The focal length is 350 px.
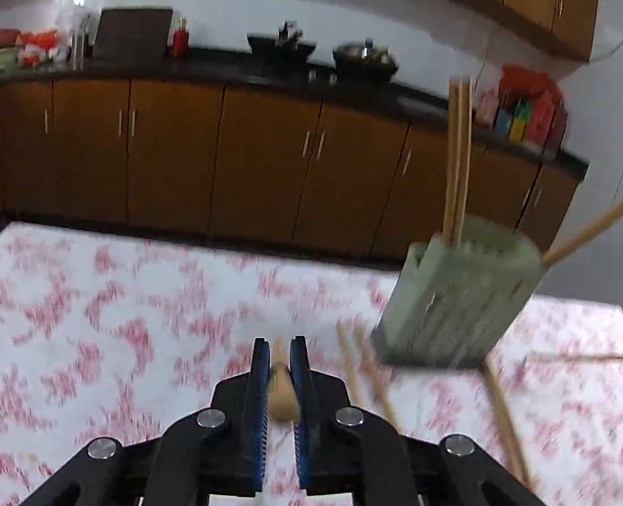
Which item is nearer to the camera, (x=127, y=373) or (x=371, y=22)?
(x=127, y=373)

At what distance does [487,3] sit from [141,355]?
2.088m

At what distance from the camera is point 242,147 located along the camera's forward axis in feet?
4.450

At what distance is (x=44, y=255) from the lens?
1.102ft

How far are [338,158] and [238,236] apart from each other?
22.19 inches

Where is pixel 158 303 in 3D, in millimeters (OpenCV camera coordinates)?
(-153, 50, 330)

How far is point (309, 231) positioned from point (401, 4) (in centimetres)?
137.9

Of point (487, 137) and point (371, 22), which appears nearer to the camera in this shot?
point (487, 137)

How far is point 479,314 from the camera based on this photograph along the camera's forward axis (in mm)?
306

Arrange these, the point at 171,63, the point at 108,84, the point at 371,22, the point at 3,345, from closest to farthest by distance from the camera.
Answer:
the point at 3,345, the point at 108,84, the point at 171,63, the point at 371,22

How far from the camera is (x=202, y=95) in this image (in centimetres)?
121.9

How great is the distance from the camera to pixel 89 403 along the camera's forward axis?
216 mm

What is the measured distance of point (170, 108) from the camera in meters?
1.224

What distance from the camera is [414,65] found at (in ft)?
5.761

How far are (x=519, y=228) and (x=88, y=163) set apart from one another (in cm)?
216.7

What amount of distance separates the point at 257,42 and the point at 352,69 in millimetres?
441

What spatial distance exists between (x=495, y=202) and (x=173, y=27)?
1.897 meters

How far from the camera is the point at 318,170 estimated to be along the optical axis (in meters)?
1.452

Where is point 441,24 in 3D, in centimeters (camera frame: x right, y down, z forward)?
(77.9, -130.6, 163.4)

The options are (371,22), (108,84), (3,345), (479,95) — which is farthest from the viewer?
(479,95)

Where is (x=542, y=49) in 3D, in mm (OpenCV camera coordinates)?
(1562, -1340, 1681)

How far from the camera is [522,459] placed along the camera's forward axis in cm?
25.4

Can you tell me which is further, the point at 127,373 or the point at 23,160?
the point at 23,160
